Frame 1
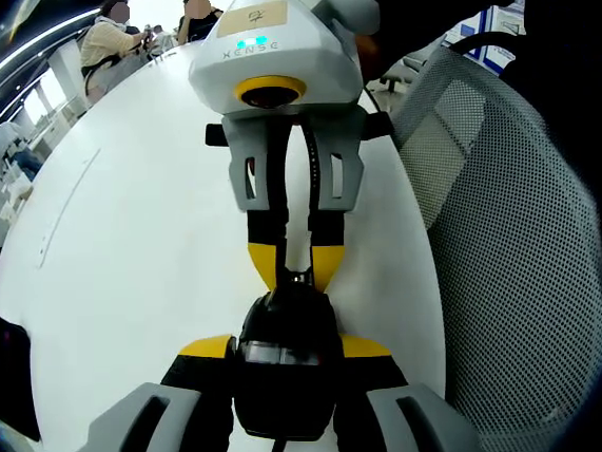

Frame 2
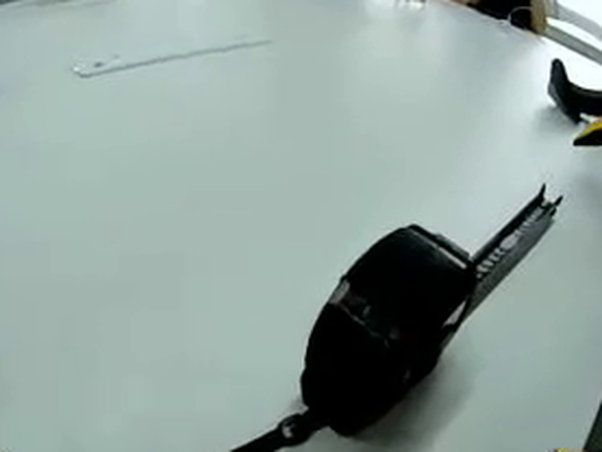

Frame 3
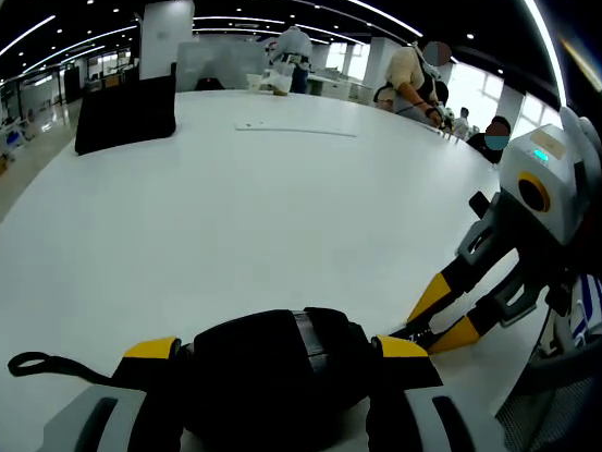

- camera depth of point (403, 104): 119 centimeters
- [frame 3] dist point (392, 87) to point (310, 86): 217 centimeters
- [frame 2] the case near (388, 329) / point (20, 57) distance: 60 centimeters
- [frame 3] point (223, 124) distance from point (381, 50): 607 centimeters
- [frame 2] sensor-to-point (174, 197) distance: 32 centimeters
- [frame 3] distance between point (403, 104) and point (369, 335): 146 centimeters
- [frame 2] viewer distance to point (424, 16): 117 centimeters
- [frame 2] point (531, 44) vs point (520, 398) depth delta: 106 centimeters
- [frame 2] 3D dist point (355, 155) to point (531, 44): 124 centimeters
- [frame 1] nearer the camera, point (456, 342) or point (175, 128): Point (456, 342)
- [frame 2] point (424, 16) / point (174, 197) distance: 112 centimeters
